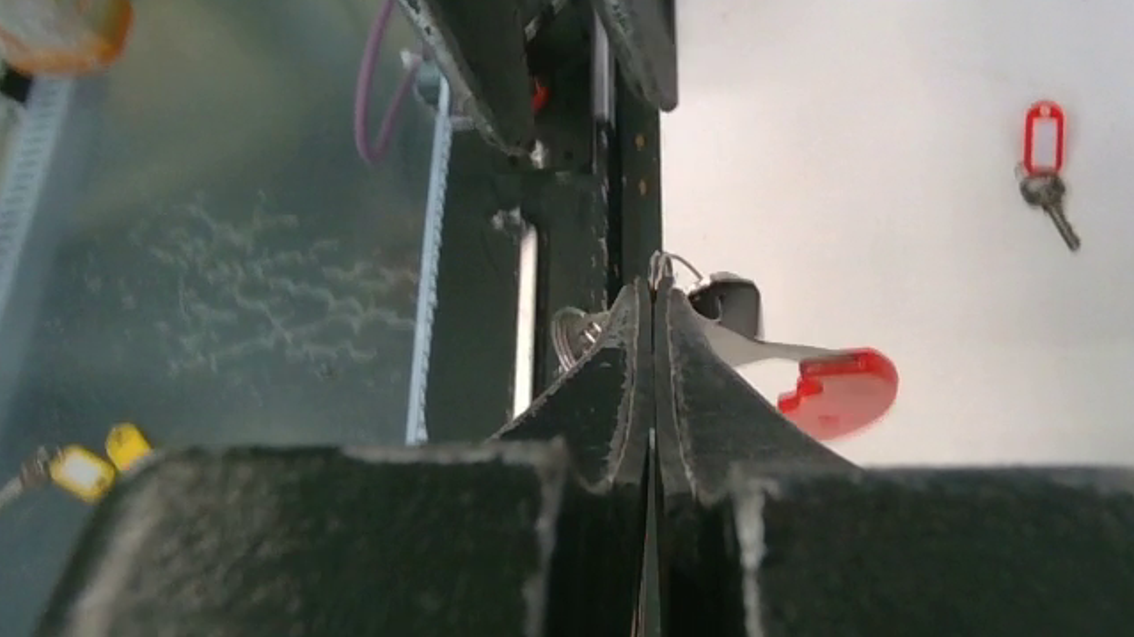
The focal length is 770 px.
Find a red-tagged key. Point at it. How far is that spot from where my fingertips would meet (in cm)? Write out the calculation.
Where the fingertips would meet: pixel (652, 301), depth: about 14.9 cm
Red-tagged key: pixel (1044, 116), depth: about 47.9 cm
Ahead = object depth - fingertip depth = 47.9 - 14.9 = 33.0 cm
Right of the fingertips: about 24.3 cm
Down from the fingertips: about -7.9 cm
Straight-line distance = sqrt(ahead^2 + right^2 + down^2) = sqrt(33.0^2 + 24.3^2 + (-7.9)^2) = 41.7 cm
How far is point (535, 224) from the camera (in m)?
0.517
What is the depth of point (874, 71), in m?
0.527
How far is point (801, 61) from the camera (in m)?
0.539
